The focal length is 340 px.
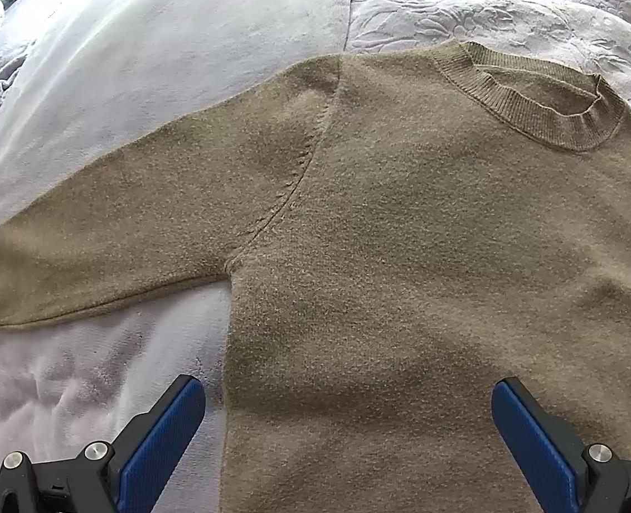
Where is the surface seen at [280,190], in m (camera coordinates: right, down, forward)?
(-0.023, -0.044, 0.225)

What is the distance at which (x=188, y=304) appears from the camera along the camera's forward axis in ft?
0.724

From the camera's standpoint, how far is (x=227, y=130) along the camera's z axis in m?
0.249

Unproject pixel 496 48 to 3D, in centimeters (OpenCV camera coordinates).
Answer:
(15.2, -18.6, 23.2)

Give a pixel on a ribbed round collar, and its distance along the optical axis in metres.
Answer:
(537, 110), 0.208 metres

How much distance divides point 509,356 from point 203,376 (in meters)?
0.192

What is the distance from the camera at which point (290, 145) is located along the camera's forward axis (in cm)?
22.8

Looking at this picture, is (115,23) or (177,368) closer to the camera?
(177,368)

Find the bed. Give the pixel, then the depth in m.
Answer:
(175, 37), 0.286 m

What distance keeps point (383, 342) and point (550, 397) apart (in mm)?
114

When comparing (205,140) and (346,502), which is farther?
(205,140)

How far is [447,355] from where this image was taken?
182 mm

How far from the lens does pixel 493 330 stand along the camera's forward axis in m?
0.183

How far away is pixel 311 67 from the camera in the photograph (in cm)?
24.8

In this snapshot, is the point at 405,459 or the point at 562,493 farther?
the point at 405,459

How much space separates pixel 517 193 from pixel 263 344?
19.1 centimetres

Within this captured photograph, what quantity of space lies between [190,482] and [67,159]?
306 mm

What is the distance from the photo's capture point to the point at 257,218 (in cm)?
22.1

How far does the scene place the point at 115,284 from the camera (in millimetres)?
226
